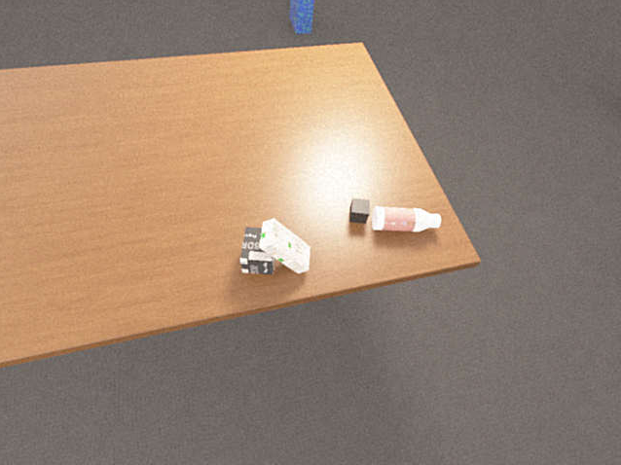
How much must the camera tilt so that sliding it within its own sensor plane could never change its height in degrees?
33 deg
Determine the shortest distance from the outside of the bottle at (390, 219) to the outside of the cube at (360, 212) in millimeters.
12 millimeters
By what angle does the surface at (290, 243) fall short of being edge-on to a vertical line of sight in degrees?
40 deg
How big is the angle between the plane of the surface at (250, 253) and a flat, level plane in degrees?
1 deg
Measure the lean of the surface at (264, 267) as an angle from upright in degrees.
0 deg
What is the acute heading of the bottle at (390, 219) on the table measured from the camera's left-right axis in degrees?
0 deg
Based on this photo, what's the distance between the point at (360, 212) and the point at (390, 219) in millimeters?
67 millimeters
